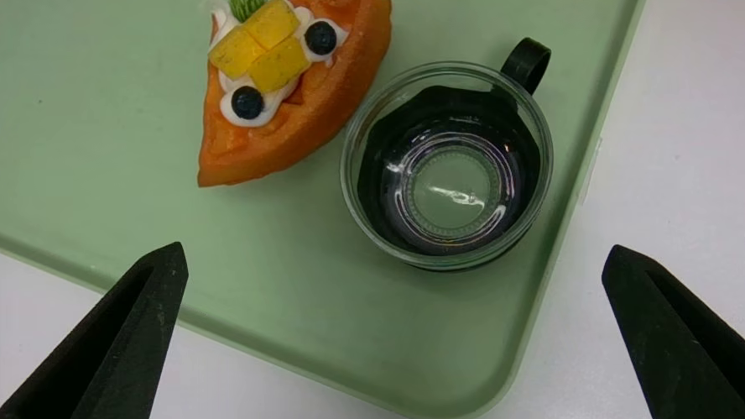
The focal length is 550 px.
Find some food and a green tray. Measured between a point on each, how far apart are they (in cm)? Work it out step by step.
Food: pixel (294, 55), depth: about 21.7 cm
Green tray: pixel (41, 150), depth: about 30.8 cm
Gap across the image: about 15.4 cm
Depth gap = 30.8 - 21.7 = 9.1 cm
Distance = sqrt(gap across the image^2 + depth gap^2) = sqrt(15.4^2 + 9.1^2) = 17.9 cm
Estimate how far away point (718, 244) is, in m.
0.220
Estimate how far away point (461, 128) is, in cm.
22.9
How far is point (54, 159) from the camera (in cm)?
30.6
